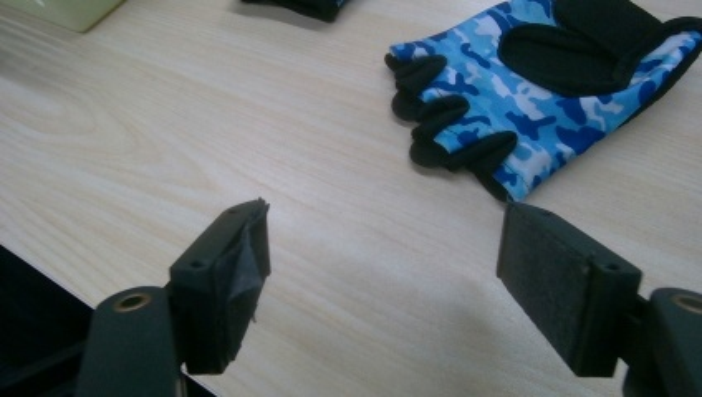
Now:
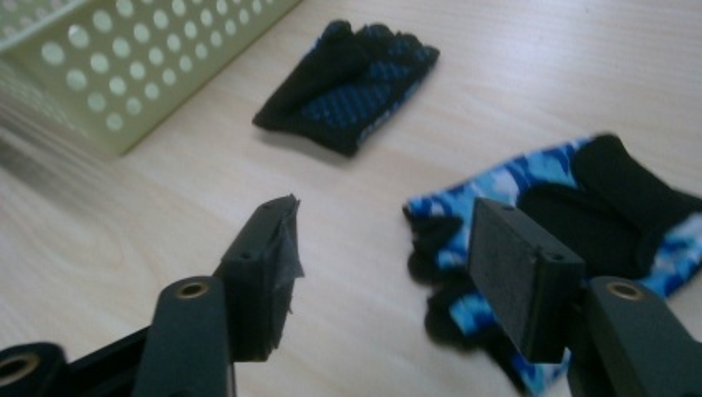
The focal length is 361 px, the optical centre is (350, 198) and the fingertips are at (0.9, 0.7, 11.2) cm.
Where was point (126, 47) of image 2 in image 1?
out of view
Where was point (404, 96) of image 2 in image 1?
out of view
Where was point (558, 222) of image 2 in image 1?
[538, 57]
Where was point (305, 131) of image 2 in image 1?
[282, 1]
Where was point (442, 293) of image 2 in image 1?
[426, 124]
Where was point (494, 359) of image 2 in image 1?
[476, 179]
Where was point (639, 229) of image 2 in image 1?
[616, 55]
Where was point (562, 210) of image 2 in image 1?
[541, 50]
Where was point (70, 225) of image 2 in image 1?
[33, 98]
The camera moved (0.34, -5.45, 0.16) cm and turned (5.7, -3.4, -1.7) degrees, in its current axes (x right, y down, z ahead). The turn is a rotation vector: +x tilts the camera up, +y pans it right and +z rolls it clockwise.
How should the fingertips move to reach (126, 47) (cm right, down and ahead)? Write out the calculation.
In image 1: out of view, so can't triangulate
Depth ≈ 20.2 cm
Right of the camera ≈ -12.6 cm
Down from the camera ≈ -8.6 cm
Offset = (right, down, depth) - fingertips = (-12.6, -8.6, 20.2) - (0.9, 0.7, 11.2) = (-13.5, -9.3, 9.0) cm
Between the fingers? no
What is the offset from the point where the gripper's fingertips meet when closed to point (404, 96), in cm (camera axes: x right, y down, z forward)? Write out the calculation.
In image 1: out of view, so can't triangulate
Depth ≈ 21.7 cm
Right of the camera = (x - centre x) * depth / focal length = (404 - 350) * 21.7 / 361 = 3.2 cm
Down from the camera = (y - centre y) * depth / focal length = (96 - 198) * 21.7 / 361 = -6.1 cm
Offset = (right, down, depth) - fingertips = (3.2, -6.1, 21.7) - (0.9, 0.7, 11.2) = (2.3, -6.8, 10.5) cm
Between the fingers? no
